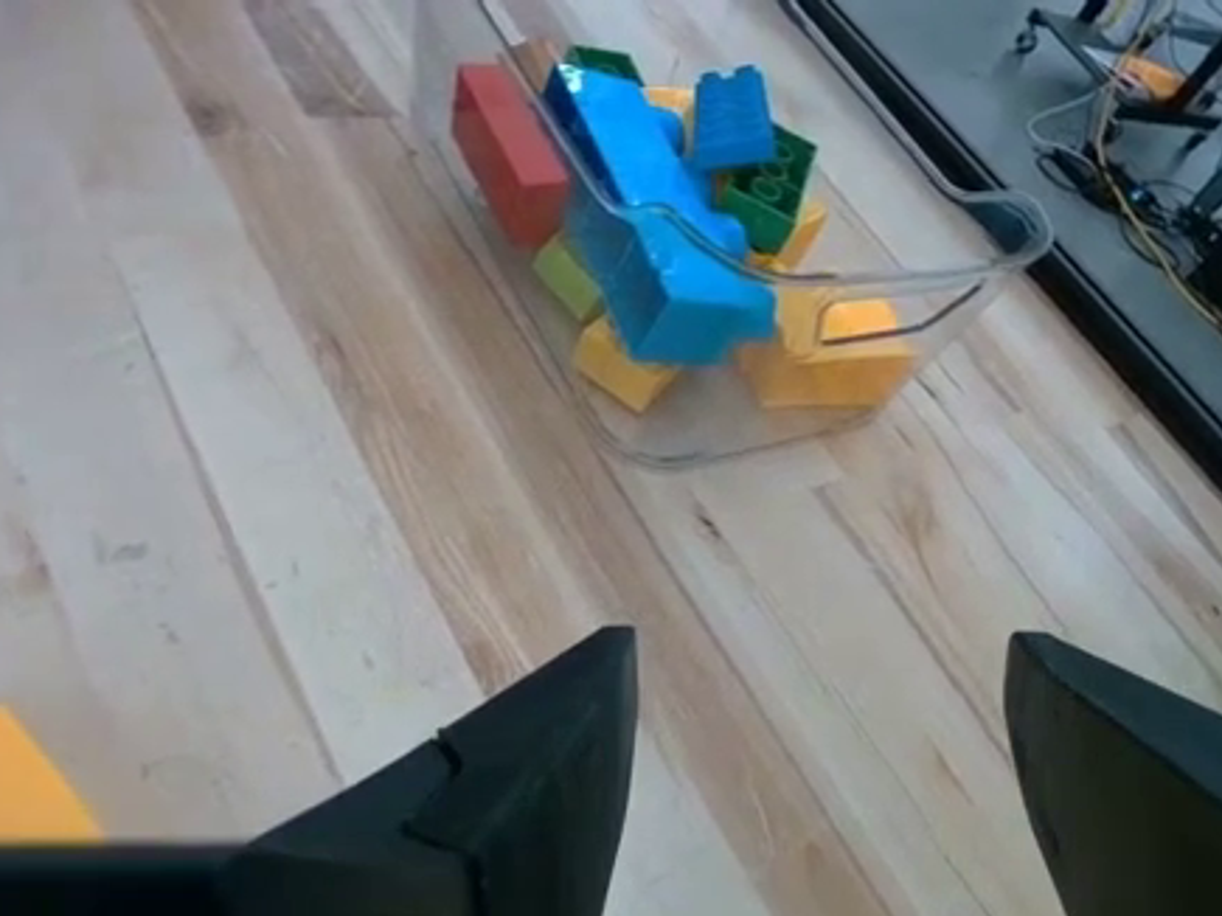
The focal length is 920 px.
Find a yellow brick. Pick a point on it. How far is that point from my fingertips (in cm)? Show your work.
Where the fingertips would meet: at (825, 665), depth ~ 10.9 cm
Yellow brick: at (636, 380), depth ~ 34.2 cm
Ahead = object depth - fingertip depth = 34.2 - 10.9 = 23.3 cm
Right of the fingertips ~ -4.8 cm
Down from the fingertips ~ -6.6 cm
Total distance = sqrt(ahead**2 + right**2 + down**2) = sqrt(23.3**2 + (-4.8)**2 + (-6.6)**2) = 24.7 cm
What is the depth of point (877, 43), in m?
0.599
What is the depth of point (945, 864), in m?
0.295
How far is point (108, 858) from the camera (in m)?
0.035
